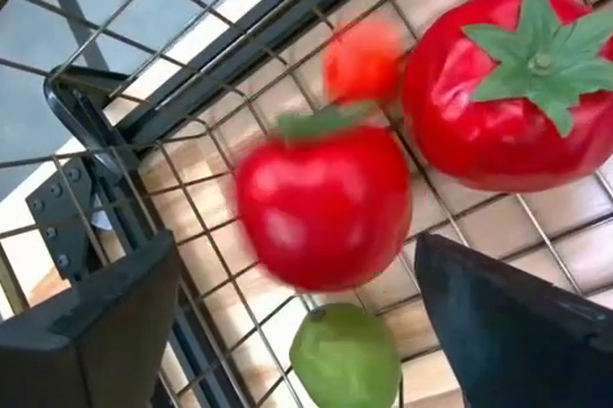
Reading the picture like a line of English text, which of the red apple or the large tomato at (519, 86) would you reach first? The red apple
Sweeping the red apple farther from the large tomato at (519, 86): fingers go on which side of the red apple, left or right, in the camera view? Right
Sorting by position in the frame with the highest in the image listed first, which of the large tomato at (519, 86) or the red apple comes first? The large tomato
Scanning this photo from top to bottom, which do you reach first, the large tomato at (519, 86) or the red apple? The large tomato
